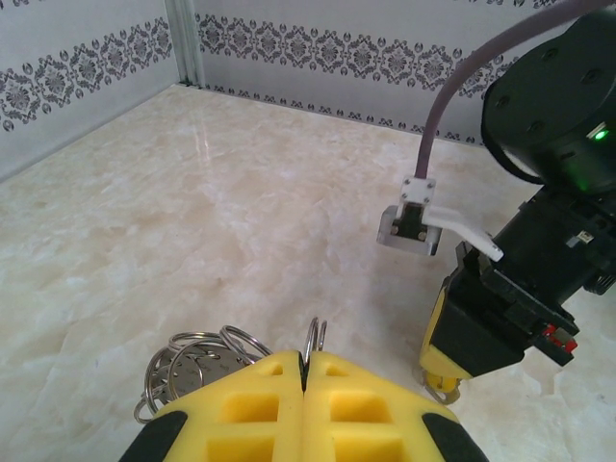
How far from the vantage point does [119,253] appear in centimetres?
39.0

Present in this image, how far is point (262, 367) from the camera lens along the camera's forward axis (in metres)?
0.082

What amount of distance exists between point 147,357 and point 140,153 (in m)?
0.332

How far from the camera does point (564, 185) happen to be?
0.190 meters

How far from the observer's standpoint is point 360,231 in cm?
42.2

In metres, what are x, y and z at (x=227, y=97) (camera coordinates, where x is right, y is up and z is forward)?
(-0.133, 0.246, 0.681)

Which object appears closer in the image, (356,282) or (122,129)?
(356,282)

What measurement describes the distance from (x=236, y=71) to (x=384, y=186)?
1.466 ft

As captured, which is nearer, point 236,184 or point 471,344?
point 471,344

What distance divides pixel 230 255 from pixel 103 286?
0.123 metres

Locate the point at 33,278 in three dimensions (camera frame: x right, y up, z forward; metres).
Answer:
(-0.261, -0.043, 0.364)

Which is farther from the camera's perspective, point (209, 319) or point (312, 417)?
point (209, 319)

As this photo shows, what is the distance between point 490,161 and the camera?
0.535 metres

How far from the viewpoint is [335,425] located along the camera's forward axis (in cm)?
6.1

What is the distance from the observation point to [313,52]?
0.671m

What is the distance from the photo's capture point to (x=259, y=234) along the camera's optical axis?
41.5 centimetres

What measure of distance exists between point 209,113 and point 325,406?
0.636 m

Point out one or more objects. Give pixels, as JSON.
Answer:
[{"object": "keyring", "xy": [192, 361]}]
